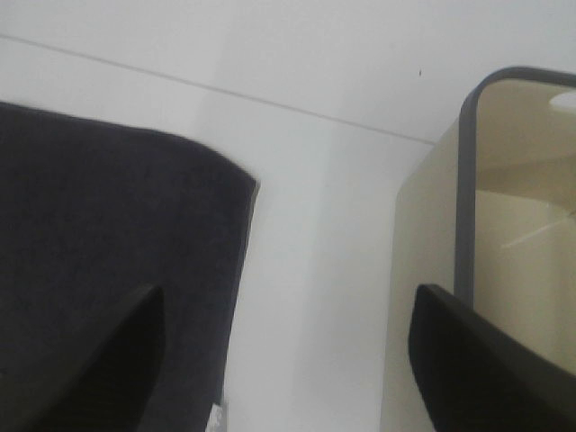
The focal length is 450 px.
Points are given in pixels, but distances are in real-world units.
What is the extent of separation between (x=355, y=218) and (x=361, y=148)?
87 millimetres

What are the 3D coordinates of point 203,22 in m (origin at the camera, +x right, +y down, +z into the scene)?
(-0.105, -0.221, 0.562)

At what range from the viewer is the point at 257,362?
1.445ft

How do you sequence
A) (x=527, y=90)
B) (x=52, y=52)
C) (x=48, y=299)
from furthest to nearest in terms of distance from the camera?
(x=52, y=52) > (x=48, y=299) > (x=527, y=90)

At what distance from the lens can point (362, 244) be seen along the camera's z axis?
0.488m

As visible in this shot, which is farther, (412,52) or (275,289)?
(412,52)

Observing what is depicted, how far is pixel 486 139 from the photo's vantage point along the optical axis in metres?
0.416

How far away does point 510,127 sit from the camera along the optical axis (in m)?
0.393

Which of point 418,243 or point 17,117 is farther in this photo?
point 17,117

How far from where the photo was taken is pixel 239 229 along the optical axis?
1.570 feet

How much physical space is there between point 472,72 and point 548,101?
0.237 m

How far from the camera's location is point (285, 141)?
0.519m

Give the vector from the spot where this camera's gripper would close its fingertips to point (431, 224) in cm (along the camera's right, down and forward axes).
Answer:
(11.7, -1.2, 24.8)

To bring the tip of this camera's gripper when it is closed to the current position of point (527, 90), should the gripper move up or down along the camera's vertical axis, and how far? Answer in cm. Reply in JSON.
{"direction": "up", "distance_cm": 11.5}

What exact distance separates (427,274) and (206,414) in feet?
0.791

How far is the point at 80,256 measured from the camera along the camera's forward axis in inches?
17.96

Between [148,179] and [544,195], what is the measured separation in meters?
0.441

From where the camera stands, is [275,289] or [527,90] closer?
[527,90]

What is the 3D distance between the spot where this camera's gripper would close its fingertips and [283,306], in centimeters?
34.7

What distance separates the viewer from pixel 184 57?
54.3 centimetres

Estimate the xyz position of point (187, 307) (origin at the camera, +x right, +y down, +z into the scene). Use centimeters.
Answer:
(-10.0, 10.6, 44.9)

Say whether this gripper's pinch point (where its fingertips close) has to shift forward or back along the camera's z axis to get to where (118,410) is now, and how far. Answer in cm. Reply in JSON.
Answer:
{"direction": "back", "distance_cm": 3.0}

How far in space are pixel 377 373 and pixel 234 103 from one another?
0.332 meters

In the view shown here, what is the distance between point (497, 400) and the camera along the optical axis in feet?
0.258

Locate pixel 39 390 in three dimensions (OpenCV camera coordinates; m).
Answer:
(-0.038, 0.029, 0.070)

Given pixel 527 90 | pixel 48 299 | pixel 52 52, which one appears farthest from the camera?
pixel 52 52

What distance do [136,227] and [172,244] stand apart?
4.2 cm
